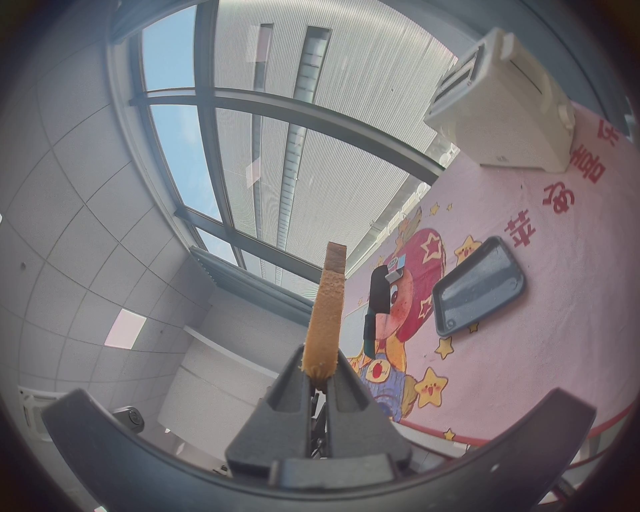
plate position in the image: 477,288
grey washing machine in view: no
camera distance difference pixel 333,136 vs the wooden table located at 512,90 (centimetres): not in this picture
